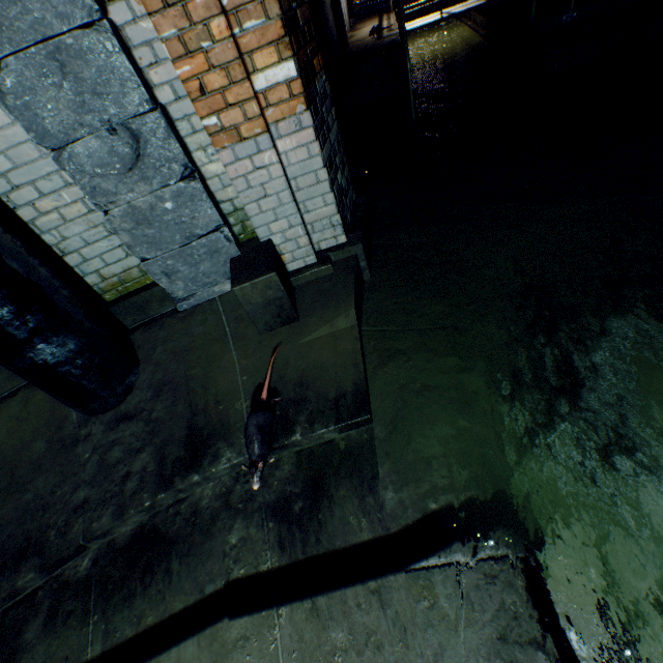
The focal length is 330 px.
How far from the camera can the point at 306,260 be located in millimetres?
2770

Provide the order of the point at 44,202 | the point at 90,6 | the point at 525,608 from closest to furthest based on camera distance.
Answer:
the point at 525,608
the point at 90,6
the point at 44,202

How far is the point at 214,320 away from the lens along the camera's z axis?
2660mm

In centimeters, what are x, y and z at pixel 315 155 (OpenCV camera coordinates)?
(-12, -126, 238)

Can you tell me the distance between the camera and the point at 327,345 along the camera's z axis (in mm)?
2398

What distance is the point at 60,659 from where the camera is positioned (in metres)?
1.68

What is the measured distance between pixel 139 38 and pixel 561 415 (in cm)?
320

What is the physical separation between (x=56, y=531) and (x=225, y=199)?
7.95 ft

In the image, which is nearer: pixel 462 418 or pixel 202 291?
pixel 462 418

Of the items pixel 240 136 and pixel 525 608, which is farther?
pixel 240 136

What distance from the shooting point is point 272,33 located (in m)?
1.90

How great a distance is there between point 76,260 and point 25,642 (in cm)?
228

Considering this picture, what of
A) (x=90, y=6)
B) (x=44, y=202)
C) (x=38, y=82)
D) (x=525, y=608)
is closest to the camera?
(x=525, y=608)

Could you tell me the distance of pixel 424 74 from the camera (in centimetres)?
822

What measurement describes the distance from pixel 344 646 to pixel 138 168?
270cm

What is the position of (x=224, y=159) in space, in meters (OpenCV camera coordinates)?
(-0.70, -1.12, 2.15)

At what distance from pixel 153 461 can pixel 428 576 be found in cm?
178

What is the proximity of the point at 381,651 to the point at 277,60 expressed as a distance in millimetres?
3059

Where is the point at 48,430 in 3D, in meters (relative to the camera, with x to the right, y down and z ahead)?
(-2.11, 0.74, 2.47)

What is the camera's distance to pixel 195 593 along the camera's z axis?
1716 millimetres

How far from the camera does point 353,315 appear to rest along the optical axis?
2.46m

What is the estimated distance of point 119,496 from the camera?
6.88 feet
